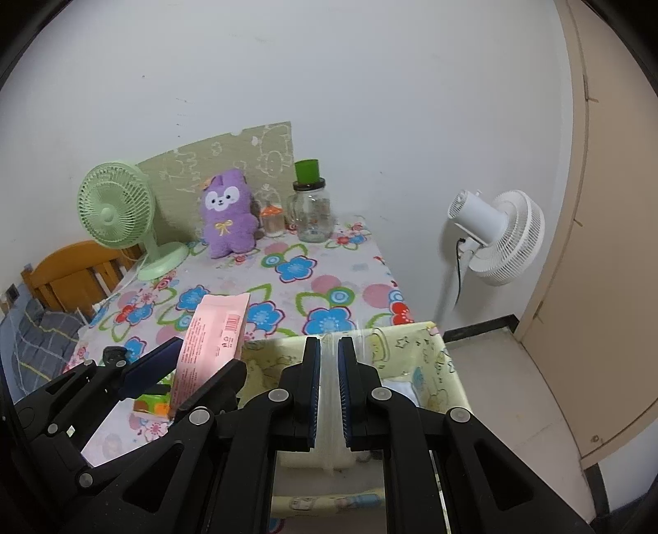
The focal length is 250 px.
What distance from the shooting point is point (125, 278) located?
566 millimetres

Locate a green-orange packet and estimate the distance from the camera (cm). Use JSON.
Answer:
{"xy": [154, 406], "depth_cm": 24.4}

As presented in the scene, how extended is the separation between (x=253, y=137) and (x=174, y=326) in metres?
0.489

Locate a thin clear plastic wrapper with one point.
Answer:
(329, 390)

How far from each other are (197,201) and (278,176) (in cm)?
24.9

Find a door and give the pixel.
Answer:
(608, 247)

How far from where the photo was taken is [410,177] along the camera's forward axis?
0.658m

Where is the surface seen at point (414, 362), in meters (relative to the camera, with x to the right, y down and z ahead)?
(0.097, 0.090, 0.259)

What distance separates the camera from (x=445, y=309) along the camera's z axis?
3.270ft

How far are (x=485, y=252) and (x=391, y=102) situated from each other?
48.0 centimetres

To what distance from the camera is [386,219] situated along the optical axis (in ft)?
2.400

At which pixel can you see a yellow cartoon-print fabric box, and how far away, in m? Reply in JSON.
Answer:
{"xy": [432, 353], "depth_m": 0.223}

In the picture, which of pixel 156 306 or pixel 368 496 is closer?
pixel 368 496

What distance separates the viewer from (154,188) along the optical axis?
23.03 inches

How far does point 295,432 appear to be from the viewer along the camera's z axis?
66mm

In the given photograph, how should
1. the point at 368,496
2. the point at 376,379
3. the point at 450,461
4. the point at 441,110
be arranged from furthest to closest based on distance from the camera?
the point at 441,110 → the point at 368,496 → the point at 376,379 → the point at 450,461

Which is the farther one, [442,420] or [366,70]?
[366,70]

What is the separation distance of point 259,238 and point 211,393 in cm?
58.4

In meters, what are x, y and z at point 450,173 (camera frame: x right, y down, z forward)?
(0.375, -0.328, 0.653)

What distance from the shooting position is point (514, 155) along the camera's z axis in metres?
0.605

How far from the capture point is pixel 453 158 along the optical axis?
24.55 inches
